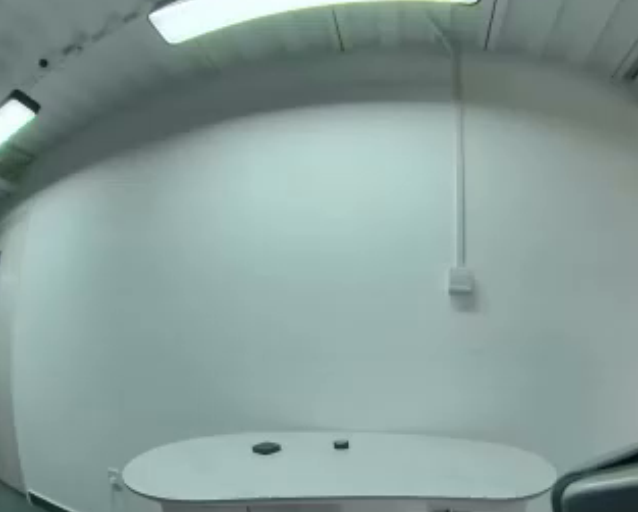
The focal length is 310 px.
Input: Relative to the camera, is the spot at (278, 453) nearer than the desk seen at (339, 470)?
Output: no
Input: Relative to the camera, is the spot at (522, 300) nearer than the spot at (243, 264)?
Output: yes
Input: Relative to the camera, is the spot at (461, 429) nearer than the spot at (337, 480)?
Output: no
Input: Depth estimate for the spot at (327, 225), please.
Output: Depth: 54.4 inches.
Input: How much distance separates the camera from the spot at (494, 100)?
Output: About 52.7 inches from the camera.
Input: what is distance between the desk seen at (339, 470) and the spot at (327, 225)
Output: Roughly 37.8 inches.
